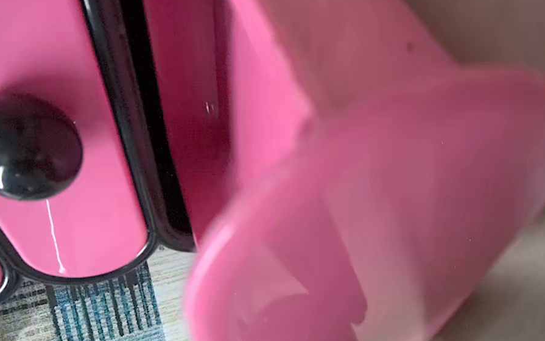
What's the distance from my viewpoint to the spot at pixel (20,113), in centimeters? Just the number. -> 14.3
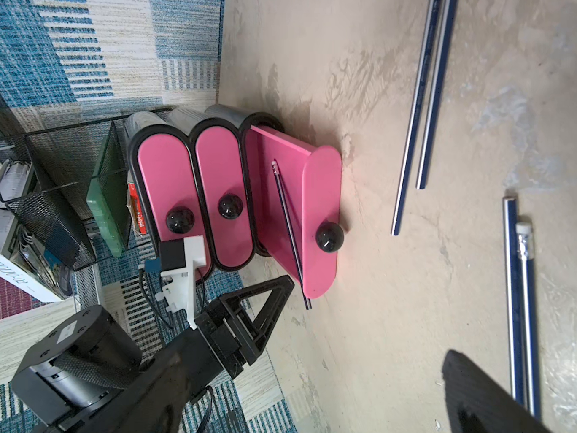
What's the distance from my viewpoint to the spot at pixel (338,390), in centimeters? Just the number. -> 45.1
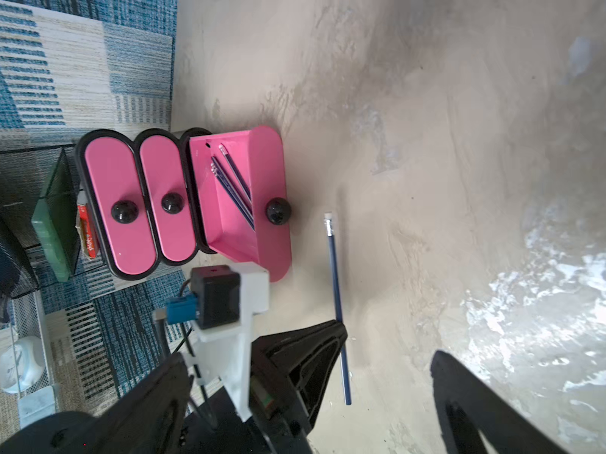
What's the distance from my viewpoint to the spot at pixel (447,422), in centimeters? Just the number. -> 8.5
